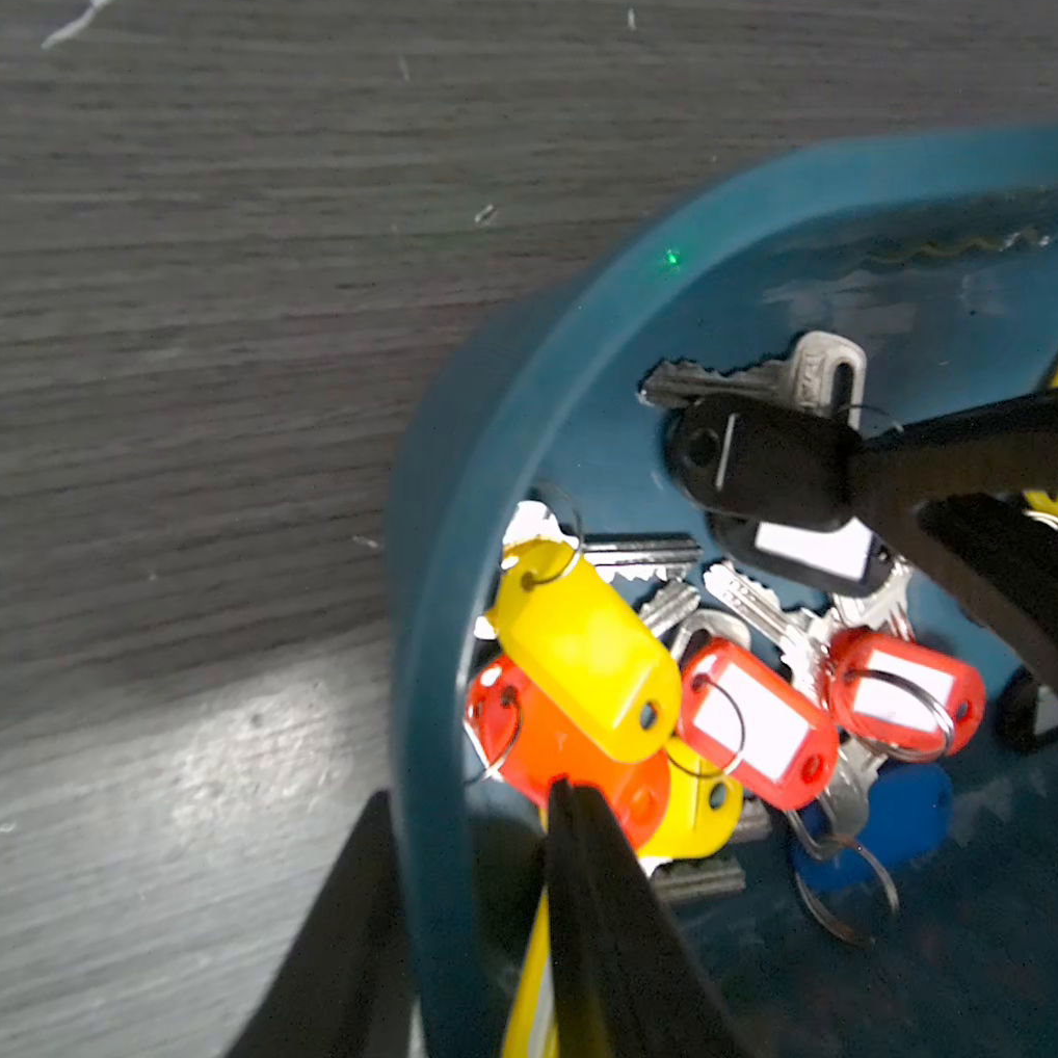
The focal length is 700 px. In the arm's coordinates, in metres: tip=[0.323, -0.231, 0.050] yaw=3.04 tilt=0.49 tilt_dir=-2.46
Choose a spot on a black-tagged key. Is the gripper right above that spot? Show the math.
Black-tagged key: at (765, 473)
Where the gripper would land: (399, 715)
Error right in the image ≈ 0.061 m
Error up in the image ≈ 0.041 m
Image right, in the arm's axes = (cos(yaw), sin(yaw)) = (cos(3.04), sin(3.04)) = (-0.995, 0.101)
Image up, in the arm's axes = (-sin(yaw), cos(yaw)) = (-0.101, -0.995)
Move = error right * image right + error up * image up = 0.061 * (-0.995, 0.101) + 0.041 * (-0.101, -0.995) = (-0.065, -0.035) m
Target = tip + move = (0.323, -0.231) + (-0.065, -0.035) = (0.258, -0.266) m
Distance to move = sqrt((-0.065)^2 + (-0.035)^2) = 0.074 m
Lined up (within 0.02 m)? 0.074 >= 0.02, so no
